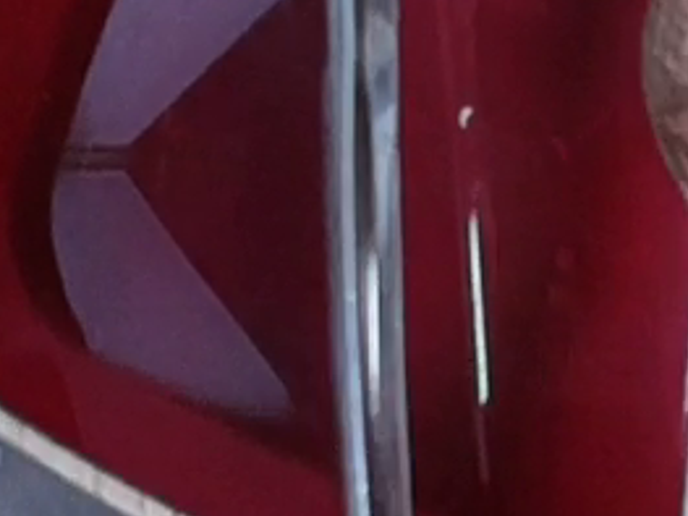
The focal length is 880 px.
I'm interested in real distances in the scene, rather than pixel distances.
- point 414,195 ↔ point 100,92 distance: 0.052 meters.
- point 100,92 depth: 0.131 meters.
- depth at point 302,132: 0.120 meters.
